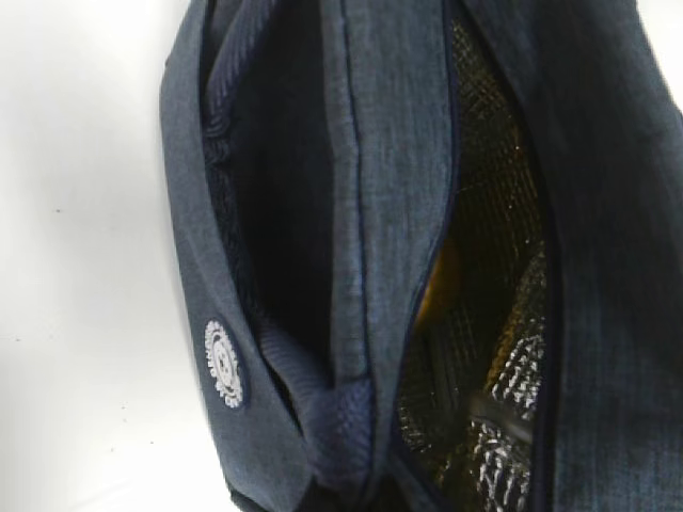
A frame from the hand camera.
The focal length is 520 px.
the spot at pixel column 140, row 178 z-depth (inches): 10.6
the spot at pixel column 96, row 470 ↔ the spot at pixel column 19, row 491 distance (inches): 1.3
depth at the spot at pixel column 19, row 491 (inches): 9.2
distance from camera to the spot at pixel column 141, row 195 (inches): 10.6
